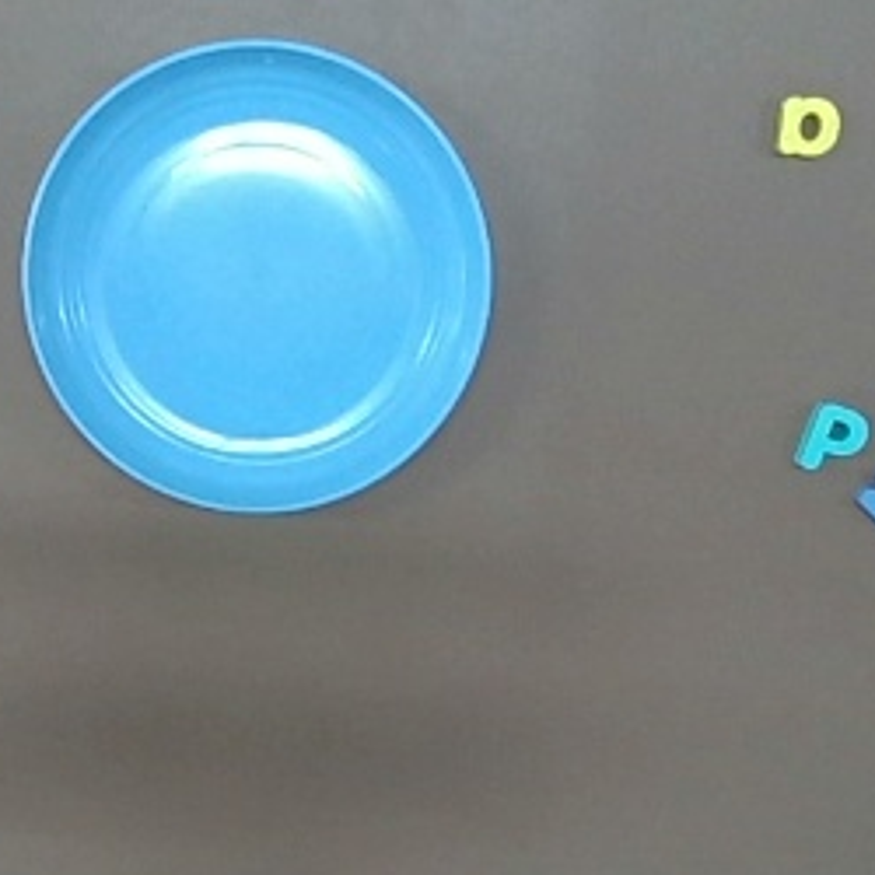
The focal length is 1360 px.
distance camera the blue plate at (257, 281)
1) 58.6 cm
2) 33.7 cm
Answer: 1
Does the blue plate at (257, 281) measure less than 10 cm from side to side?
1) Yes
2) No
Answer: 2
